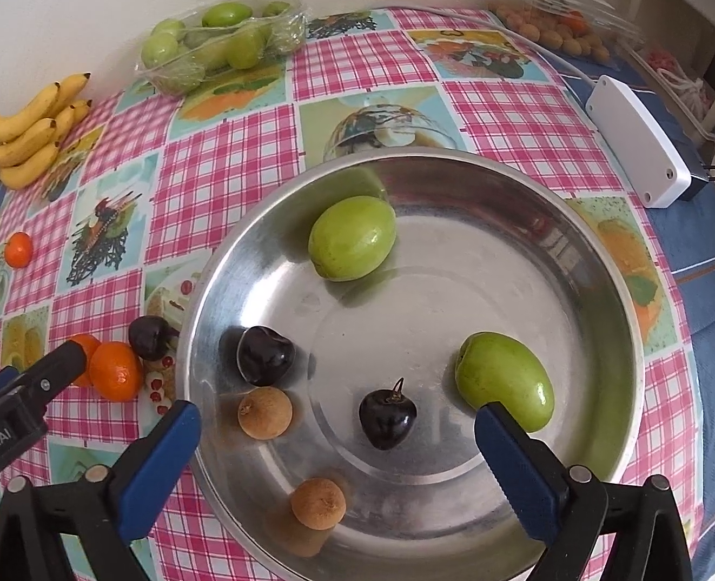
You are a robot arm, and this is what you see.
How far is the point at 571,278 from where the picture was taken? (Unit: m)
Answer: Roughly 0.157 m.
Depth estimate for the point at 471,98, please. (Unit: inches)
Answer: Roughly 8.9 in.
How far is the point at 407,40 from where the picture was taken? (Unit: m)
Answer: Roughly 0.269 m.
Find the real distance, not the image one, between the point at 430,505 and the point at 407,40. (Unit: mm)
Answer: Roughly 388 mm.
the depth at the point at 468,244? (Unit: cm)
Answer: Roughly 18.1 cm.
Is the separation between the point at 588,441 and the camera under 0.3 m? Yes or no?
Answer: Yes.
